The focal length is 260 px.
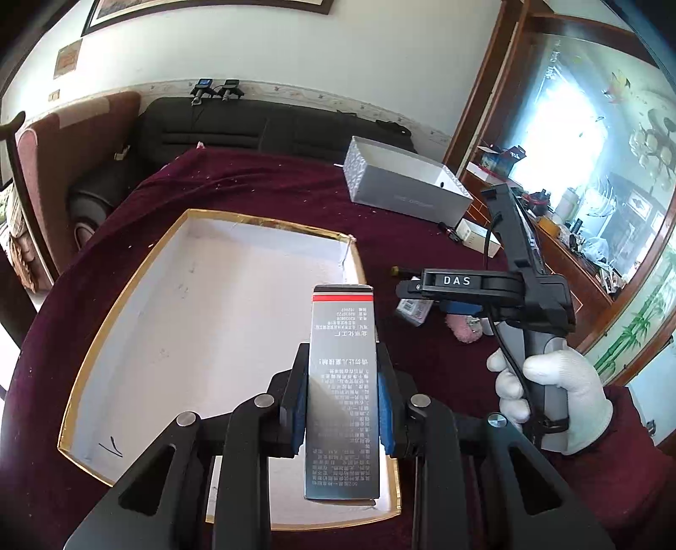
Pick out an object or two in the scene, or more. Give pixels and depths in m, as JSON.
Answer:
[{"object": "tall silver carton", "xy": [343, 322], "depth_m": 0.109}, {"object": "shallow white tray", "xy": [169, 322], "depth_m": 0.207}]

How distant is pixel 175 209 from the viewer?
12.86 inches

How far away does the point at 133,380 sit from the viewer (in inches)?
6.02

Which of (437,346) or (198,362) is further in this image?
(437,346)

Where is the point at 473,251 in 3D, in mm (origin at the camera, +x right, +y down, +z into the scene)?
(321, -84, 553)

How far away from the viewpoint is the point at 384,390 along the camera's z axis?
8.7cm

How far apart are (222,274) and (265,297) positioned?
61 millimetres

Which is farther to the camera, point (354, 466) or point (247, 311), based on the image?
point (247, 311)

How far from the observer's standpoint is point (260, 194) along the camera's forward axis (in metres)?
0.446

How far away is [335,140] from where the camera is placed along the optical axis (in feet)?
4.474

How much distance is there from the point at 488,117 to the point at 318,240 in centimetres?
159.8

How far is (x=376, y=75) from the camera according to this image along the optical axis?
127.5 centimetres

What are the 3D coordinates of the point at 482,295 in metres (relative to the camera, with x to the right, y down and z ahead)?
(0.102, 0.006, 0.164)

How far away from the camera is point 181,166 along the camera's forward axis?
45.7cm

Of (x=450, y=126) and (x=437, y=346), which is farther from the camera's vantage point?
(x=450, y=126)

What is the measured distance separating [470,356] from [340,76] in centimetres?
172.7

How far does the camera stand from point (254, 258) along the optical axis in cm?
30.7

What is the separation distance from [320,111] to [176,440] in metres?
1.687
